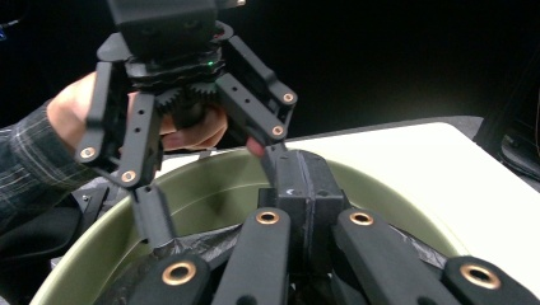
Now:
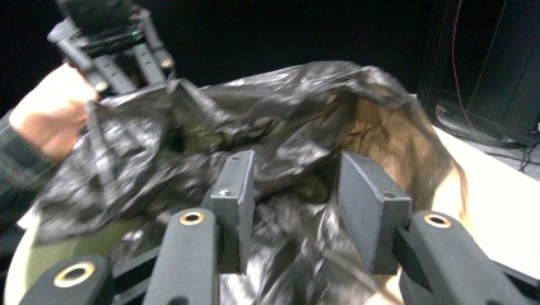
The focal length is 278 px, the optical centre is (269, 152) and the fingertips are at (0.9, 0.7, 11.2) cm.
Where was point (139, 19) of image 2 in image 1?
[220, 41]
